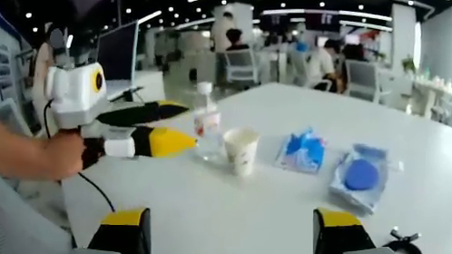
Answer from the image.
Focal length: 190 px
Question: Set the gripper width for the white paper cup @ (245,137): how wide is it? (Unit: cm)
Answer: The real width of the white paper cup @ (245,137) is roughly 5.6 centimeters.

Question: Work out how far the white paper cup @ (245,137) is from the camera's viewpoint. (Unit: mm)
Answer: The distance between the lens and the white paper cup @ (245,137) is 409 millimeters.

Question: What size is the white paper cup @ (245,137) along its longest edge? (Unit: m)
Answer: In real life, the white paper cup @ (245,137) is about 0.100 meters long.

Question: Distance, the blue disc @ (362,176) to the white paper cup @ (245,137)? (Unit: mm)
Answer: In the real scene, the blue disc @ (362,176) and the white paper cup @ (245,137) are separated by 274 millimeters, point to point.

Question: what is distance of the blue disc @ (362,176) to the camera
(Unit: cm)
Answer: The distance between the lens and the blue disc @ (362,176) is 32.9 centimeters.

